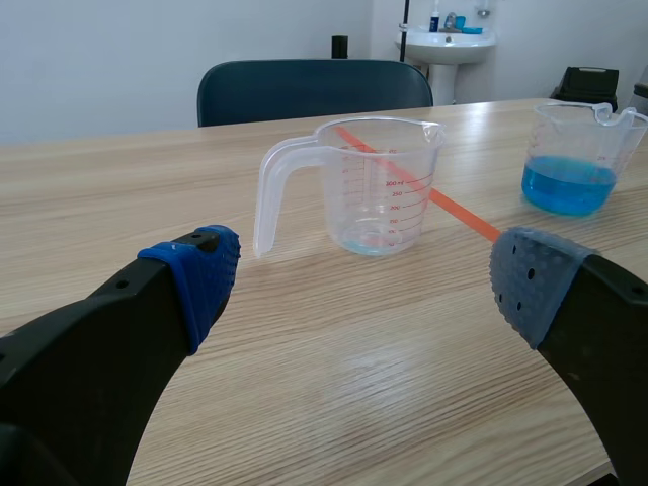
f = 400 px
In this picture, how far from the camera is pixel (322, 160) (centimeters)?
26.5
In this picture, how far from the camera is pixel (153, 266) (centimeters)?
9.2
In this picture, how far from the camera is pixel (377, 182) (centimeters)?
26.2
In this picture, how far from the camera is pixel (269, 278) (centimeters)?
28.3
In this picture, how far from the camera is pixel (94, 60) (centimeters)?
111.8
